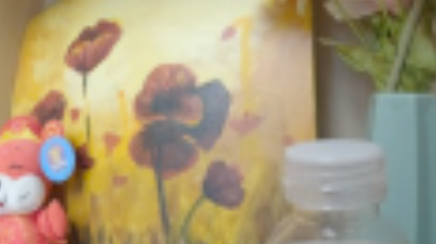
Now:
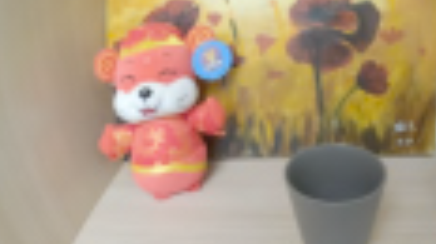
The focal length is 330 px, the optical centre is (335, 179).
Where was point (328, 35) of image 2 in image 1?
[171, 130]
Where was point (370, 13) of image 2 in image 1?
[217, 96]
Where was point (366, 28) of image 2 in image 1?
[213, 116]
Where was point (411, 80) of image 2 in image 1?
[276, 184]
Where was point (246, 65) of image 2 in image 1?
[95, 168]
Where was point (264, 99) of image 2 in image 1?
[112, 210]
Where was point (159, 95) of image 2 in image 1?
[5, 190]
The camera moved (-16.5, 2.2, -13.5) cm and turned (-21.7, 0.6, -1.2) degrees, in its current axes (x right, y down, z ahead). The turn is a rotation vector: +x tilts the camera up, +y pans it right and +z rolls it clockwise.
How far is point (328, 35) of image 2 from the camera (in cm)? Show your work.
Match in image 1: (171, 130)
Lens distortion: too large to triangulate
Depth by eye ≈ 40.4 cm
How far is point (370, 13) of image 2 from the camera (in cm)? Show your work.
Match in image 1: (217, 96)
Lens distortion: too large to triangulate
Depth by eye ≈ 39.3 cm
